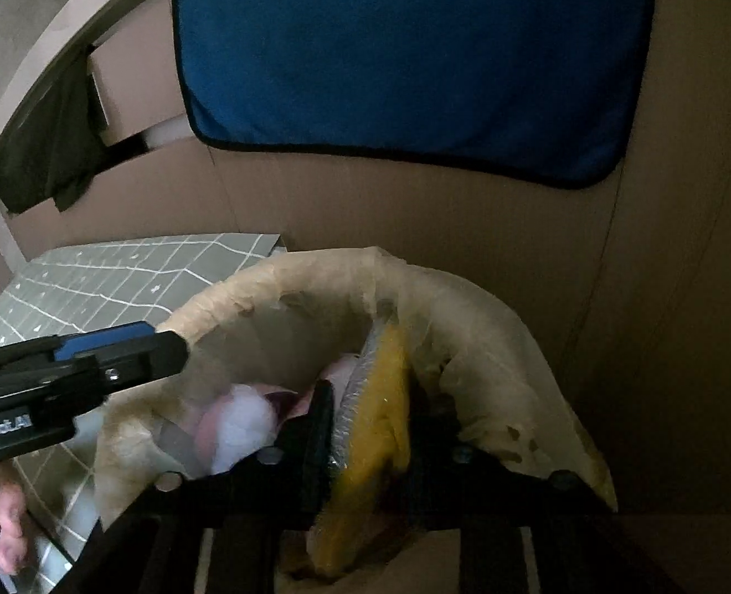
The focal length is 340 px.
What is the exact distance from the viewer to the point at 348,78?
0.209 m

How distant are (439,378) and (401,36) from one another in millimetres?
220

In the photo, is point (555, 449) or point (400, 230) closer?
point (555, 449)

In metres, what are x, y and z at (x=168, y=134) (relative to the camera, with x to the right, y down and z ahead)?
(-0.210, -0.175, 0.291)

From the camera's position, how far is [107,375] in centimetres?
9.6

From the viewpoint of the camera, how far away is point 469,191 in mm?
251

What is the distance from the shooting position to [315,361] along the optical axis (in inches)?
10.51

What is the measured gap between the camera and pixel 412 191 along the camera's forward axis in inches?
10.45

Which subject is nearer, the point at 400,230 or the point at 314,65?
the point at 314,65

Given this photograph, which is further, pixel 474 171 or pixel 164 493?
pixel 474 171

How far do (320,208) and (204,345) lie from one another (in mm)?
159

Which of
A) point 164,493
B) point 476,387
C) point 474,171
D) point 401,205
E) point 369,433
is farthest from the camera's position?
point 401,205

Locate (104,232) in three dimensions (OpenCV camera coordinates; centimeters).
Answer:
(-41.0, -10.4, 41.5)

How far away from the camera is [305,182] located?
0.936 feet

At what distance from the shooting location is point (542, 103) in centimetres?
18.2

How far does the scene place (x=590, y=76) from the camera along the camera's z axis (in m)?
0.154

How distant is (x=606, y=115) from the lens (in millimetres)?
168

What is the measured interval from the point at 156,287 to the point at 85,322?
0.316 feet

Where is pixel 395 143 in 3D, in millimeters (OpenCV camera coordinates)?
(22, -115, 237)

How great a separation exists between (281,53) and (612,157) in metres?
0.257

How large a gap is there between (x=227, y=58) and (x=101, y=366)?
0.246 metres

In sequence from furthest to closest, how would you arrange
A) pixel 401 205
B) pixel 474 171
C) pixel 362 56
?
1. pixel 401 205
2. pixel 474 171
3. pixel 362 56

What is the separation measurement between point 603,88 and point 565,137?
0.164ft
